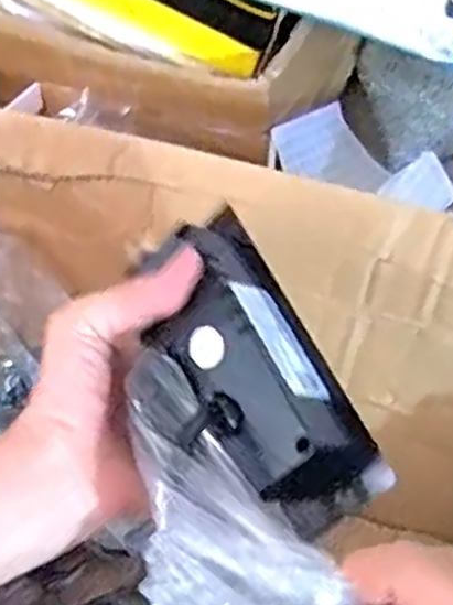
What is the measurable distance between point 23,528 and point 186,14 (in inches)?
22.13

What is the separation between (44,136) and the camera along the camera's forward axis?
578 millimetres

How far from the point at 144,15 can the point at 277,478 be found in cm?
56.1

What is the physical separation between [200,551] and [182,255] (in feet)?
0.446

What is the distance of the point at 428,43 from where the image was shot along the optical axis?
0.702 metres

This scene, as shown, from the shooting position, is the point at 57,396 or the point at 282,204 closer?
the point at 57,396

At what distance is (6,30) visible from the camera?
29.84 inches

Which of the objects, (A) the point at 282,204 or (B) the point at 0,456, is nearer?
(B) the point at 0,456

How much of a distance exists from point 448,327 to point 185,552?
0.311 m

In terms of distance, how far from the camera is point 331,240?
553 millimetres

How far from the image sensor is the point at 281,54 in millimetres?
722

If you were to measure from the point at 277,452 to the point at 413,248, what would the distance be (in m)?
0.251

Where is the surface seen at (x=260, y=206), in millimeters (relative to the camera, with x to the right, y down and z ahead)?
(22, -62, 560)

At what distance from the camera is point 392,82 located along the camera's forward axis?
33.13 inches

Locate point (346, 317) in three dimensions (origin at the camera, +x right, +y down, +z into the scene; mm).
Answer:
(81, 12, 564)

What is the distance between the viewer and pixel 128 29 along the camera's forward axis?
77.7cm

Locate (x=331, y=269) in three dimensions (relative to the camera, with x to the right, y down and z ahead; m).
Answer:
(0.069, -0.020, 0.557)

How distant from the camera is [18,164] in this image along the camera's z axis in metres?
0.579

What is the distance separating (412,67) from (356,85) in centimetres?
6.0

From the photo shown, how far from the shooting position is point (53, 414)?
0.344 metres
